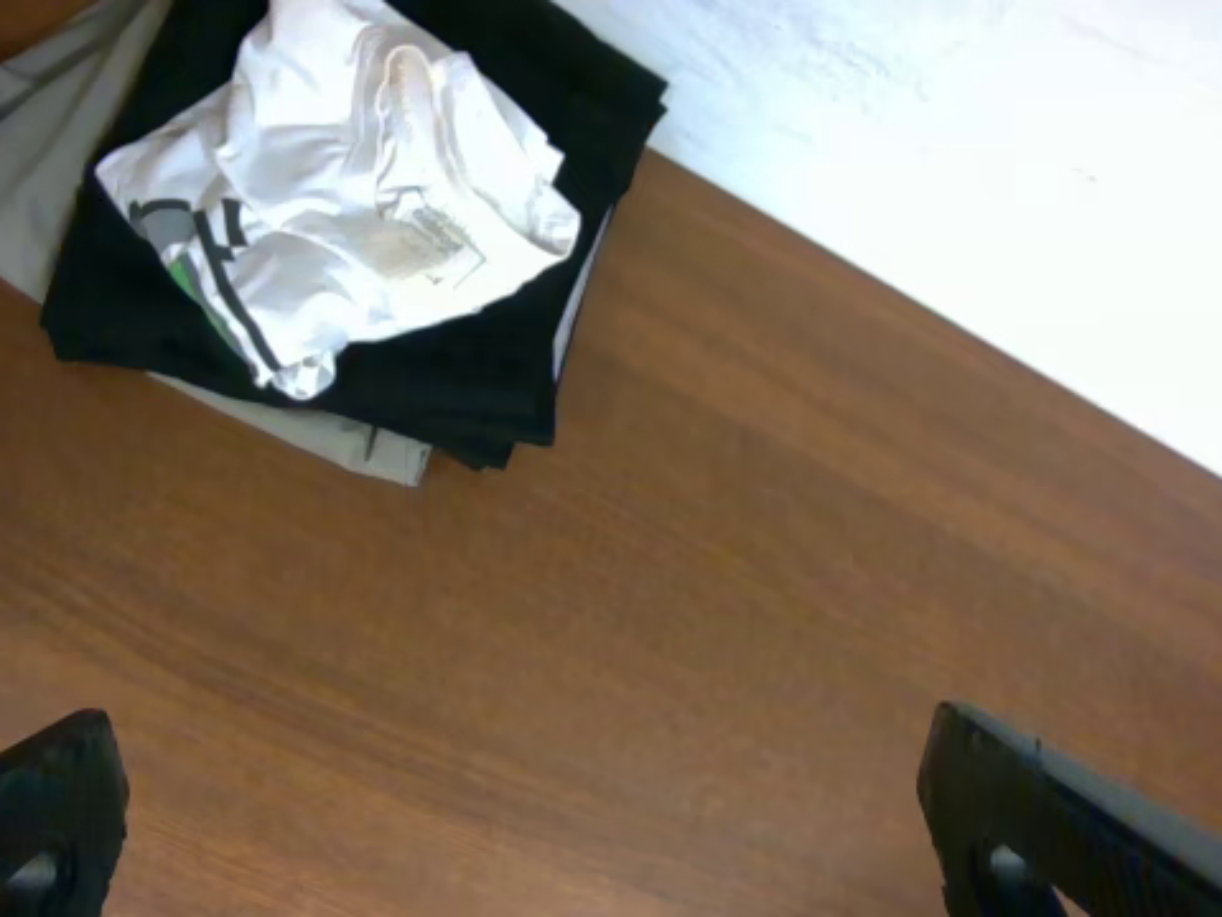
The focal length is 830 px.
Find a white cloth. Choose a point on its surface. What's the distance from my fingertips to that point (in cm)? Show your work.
Where the fingertips would meet: at (521, 754), depth ≈ 9.5 cm
White cloth: at (350, 212), depth ≈ 41.2 cm
Forward = object depth - fingertip depth = 41.2 - 9.5 = 31.7 cm
Right of the fingertips ≈ -8.9 cm
Down from the fingertips ≈ -15.8 cm
Total distance = √(forward² + right² + down²) = √(31.7² + (-8.9)² + (-15.8)²) = 36.5 cm
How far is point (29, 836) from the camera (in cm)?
7.8
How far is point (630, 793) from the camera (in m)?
0.447
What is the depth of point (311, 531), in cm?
43.5
